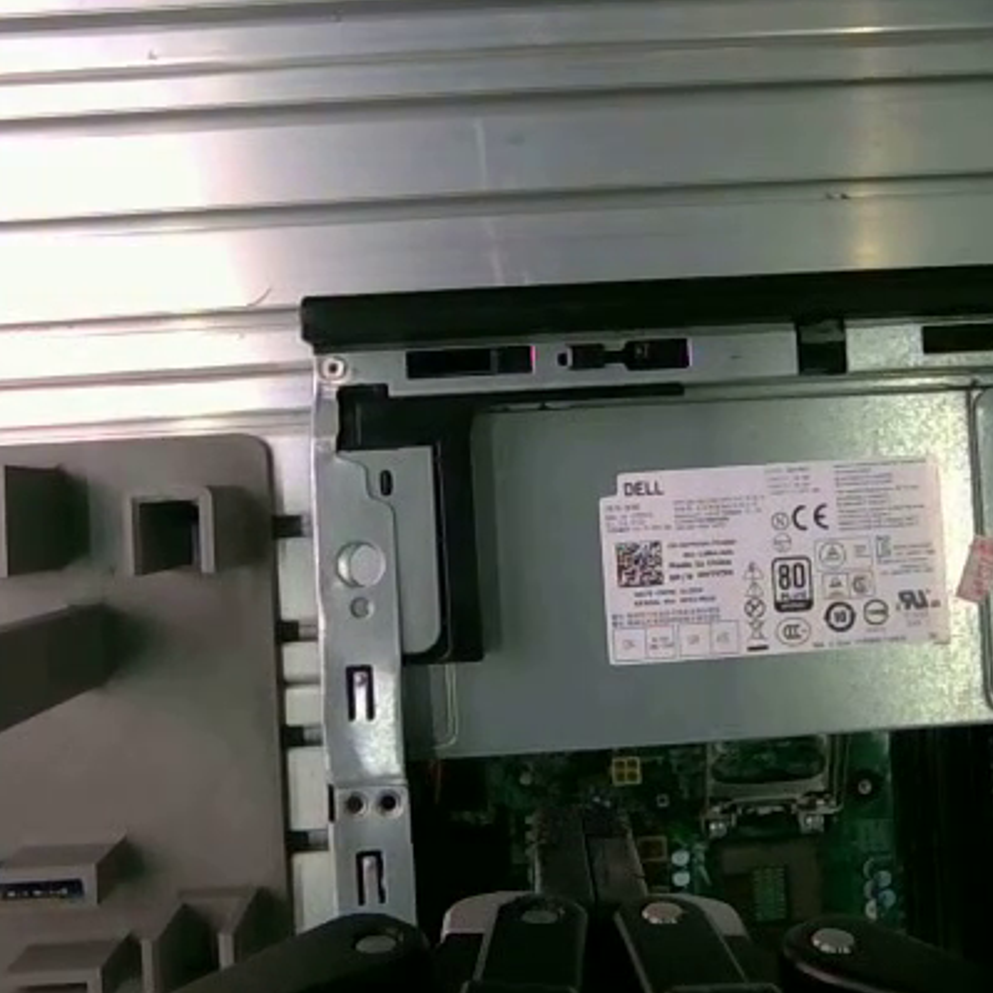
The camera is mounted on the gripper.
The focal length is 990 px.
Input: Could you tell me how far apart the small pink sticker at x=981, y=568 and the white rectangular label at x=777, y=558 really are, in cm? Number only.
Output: 4.7
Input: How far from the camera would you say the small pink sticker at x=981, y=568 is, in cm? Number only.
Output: 22.1
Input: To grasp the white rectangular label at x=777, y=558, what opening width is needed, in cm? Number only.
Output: 4.2
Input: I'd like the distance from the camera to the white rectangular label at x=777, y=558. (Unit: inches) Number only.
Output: 8.7
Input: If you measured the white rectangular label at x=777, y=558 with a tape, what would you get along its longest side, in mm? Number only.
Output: 76
